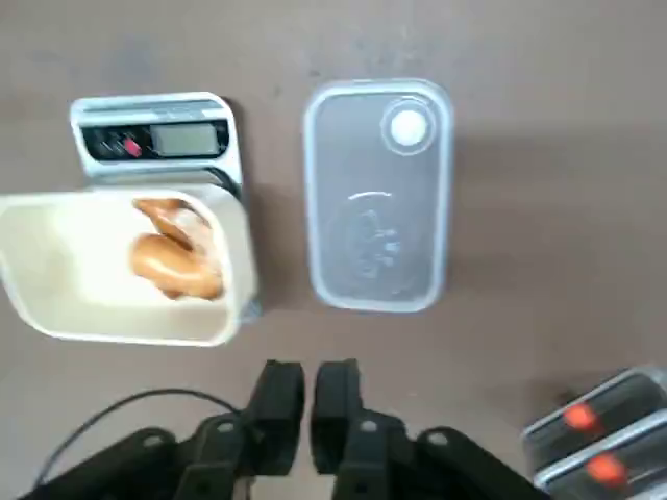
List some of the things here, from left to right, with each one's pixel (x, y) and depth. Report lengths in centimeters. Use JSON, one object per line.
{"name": "white plastic container", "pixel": [64, 256], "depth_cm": 35.6}
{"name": "brown chicken piece", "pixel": [162, 213], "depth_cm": 31.2}
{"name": "brown chicken piece", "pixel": [177, 271], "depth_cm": 29.6}
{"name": "digital kitchen scale", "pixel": [193, 136], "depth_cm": 32.5}
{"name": "clear plastic lid", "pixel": [378, 153], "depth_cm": 31.8}

